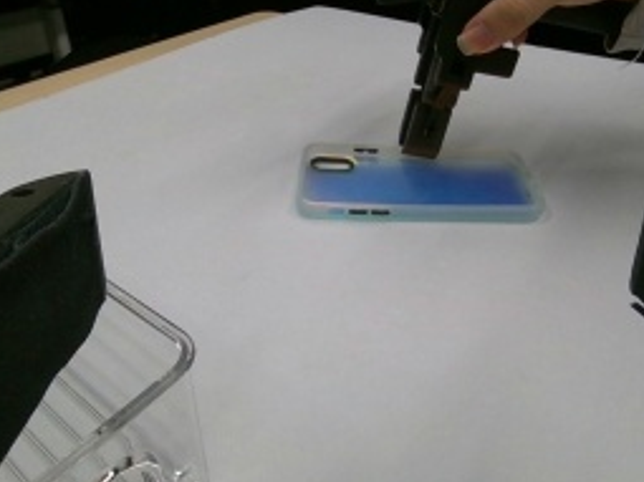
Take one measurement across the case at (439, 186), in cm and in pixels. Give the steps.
Physical size ≈ 14.8 cm
Edges: (302, 180), (534, 191)
Size in pixels = √((534 - 302)² + (191 - 180)²) = 232 px
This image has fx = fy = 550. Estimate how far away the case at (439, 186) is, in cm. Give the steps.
Depth = focal length × physical size / size in pixels = 550 × 14.8 / 232 = 35.1 cm
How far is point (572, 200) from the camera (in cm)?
34.2
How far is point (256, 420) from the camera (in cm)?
21.0
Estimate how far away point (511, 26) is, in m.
0.284
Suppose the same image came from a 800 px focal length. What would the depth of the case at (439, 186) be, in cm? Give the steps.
Depth = focal length × physical size / size in pixels = 800 × 14.8 / 232 = 51.0 cm
